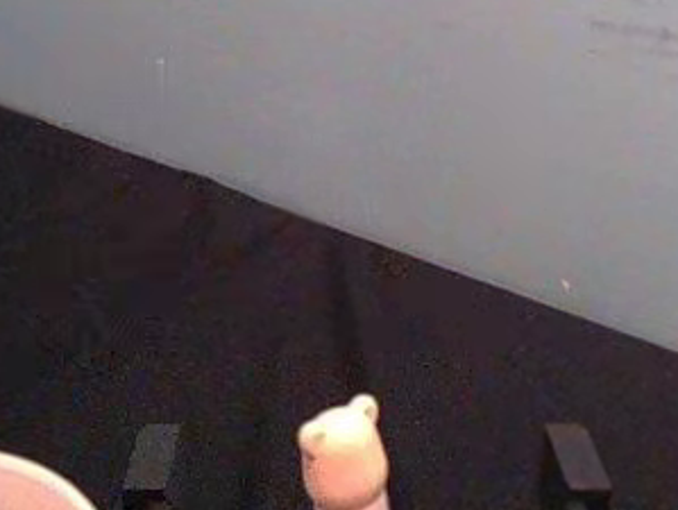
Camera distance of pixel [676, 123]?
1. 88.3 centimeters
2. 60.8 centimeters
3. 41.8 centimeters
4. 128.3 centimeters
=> 3. 41.8 centimeters
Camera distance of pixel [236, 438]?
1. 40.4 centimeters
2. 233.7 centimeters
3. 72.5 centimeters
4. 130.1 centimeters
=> 1. 40.4 centimeters
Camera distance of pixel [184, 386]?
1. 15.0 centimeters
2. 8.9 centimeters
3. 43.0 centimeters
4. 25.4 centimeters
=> 3. 43.0 centimeters
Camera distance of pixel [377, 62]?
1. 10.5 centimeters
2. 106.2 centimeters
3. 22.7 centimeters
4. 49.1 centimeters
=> 4. 49.1 centimeters
